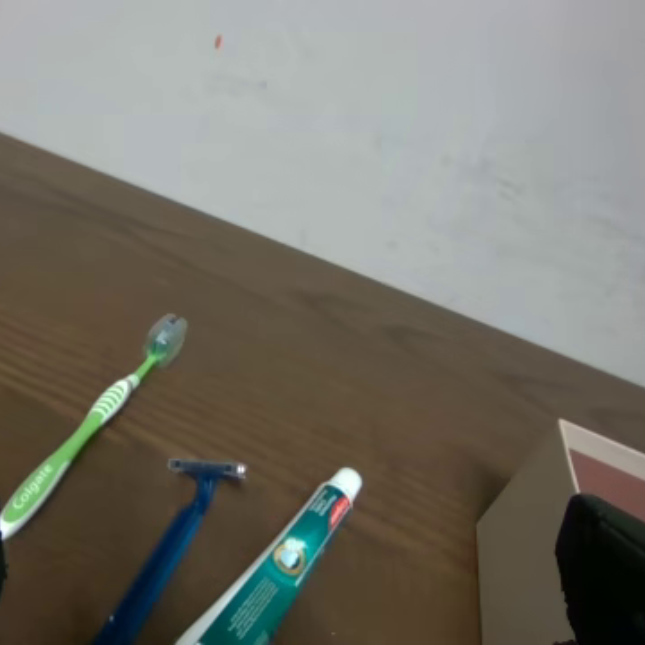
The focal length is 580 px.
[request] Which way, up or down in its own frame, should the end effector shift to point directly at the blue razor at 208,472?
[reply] down
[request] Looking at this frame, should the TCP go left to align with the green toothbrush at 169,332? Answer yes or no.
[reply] yes
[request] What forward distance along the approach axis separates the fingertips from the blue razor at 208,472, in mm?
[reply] 185
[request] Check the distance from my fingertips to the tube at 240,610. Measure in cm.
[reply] 18.0
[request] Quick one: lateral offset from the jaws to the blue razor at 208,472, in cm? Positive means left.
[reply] 3.4
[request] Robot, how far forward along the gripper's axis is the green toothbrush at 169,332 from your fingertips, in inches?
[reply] 11.2
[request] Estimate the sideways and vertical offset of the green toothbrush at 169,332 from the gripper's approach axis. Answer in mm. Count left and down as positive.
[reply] [69, 108]
